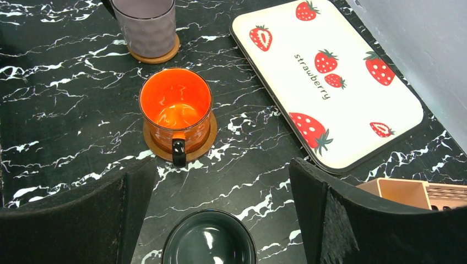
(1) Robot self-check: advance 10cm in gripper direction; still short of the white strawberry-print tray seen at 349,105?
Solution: Yes.
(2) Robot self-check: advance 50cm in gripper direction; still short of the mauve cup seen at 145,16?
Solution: No.
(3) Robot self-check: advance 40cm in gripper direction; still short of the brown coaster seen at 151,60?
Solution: No.
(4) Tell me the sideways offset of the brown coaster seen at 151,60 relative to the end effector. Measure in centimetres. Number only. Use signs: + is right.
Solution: -12.8
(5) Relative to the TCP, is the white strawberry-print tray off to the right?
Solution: Yes.
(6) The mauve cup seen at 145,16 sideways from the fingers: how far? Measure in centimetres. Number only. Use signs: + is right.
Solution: -11.4
